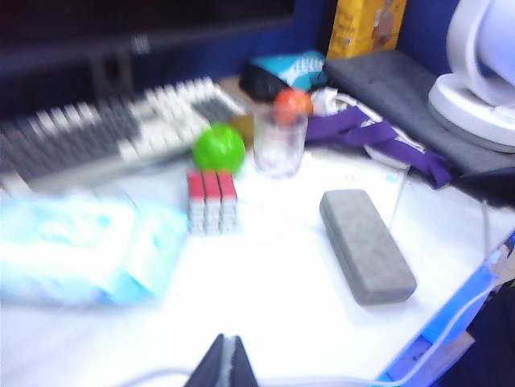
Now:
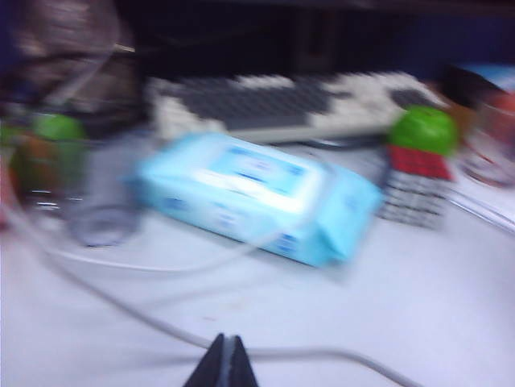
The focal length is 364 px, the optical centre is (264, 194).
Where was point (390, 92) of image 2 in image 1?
[192, 105]
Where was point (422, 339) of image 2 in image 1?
hidden
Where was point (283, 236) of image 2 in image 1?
[97, 289]
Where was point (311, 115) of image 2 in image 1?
[117, 149]
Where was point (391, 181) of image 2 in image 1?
[193, 207]
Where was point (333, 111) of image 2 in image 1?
[140, 139]
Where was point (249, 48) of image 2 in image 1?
[40, 83]
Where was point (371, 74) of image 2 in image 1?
[174, 88]
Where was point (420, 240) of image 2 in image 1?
[221, 249]
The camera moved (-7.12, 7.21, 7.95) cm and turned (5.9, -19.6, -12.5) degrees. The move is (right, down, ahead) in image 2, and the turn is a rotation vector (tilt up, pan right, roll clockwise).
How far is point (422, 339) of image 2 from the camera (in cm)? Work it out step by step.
Same point in image 1: hidden, so can't triangulate
Depth by eye: about 26.6 cm
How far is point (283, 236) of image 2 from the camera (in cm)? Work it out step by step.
Same point in image 1: (97, 289)
Lens distortion: small
Without the rotation = (97, 289) rotated by (-5.9, 19.6, 12.5) degrees = (210, 296)
Disparity in x = 210 - 283 = -73 px
Pixels from centre = 210 - 264 = -54 px
Depth = (focal length * move right - pixels from centre * move ahead) / disparity = (364 * (-7.12) - (-54) * 7.95) / (-73) = (-2591.68 - (-429.3)) / (-73) = -2162.38 / (-73) = 29.6 cm
